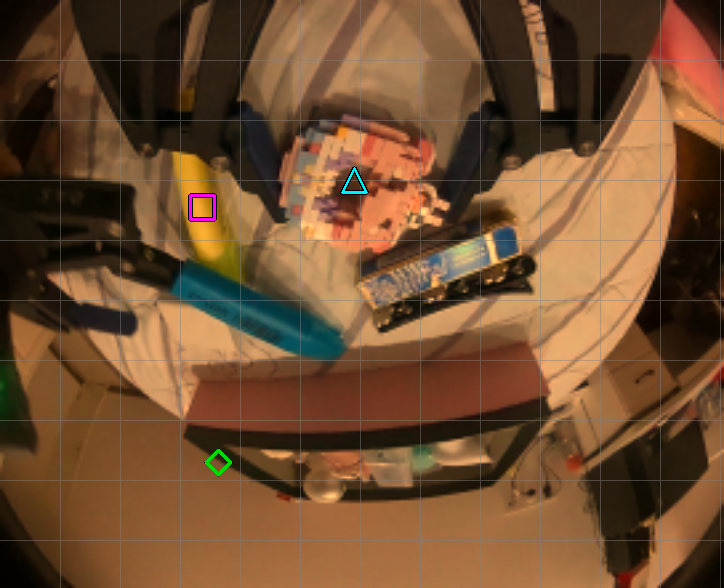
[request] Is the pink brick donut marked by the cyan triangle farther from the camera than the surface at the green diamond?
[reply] No.
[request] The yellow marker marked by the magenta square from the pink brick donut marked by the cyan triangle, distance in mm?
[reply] Approx. 63mm.
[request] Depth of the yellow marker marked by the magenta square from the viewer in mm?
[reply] Approx. 95mm.
